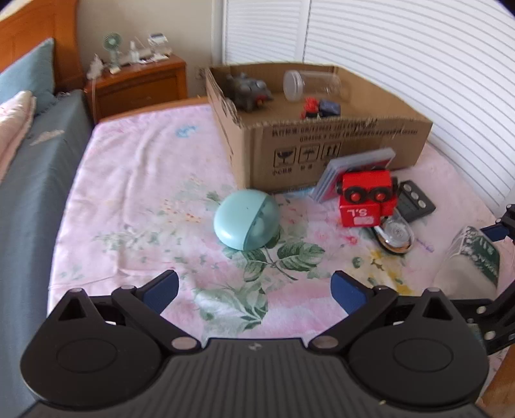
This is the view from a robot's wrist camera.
Operator: If the grey toy and the red toy train swapped places, would the grey toy end up farther right in the picture? Return JSON.
Robot: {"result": "yes"}
Operator: From which side should air be blown at the red toy train to move it away from the photo's middle, left or right? Return JSON.
Robot: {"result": "left"}
Operator: Ignoring the half of the frame that the part of the flat card case at column 336, row 172 is missing from, which half remains to look at, left or right? Return JSON.
Robot: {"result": "right"}
Operator: A caption banner slides in from one edge of the photo. From which edge, top or bottom, must it come to cover the grey toy before the red toy train? Return JSON.
Robot: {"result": "top"}
